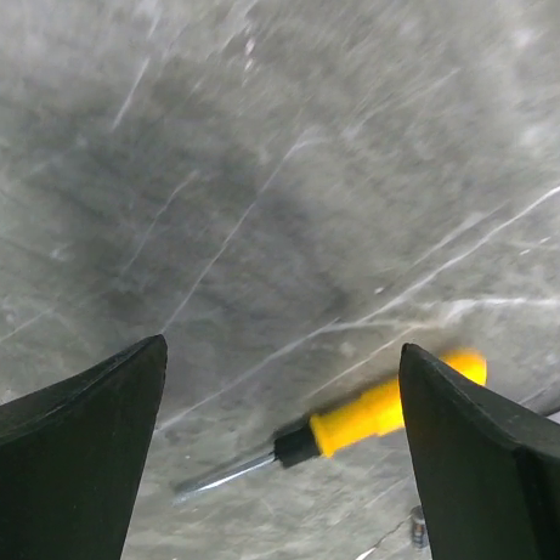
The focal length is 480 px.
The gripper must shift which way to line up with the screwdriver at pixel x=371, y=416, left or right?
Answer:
right
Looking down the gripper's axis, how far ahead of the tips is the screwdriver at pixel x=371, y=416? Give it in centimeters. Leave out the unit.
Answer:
1.3
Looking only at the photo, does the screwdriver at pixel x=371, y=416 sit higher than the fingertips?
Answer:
no
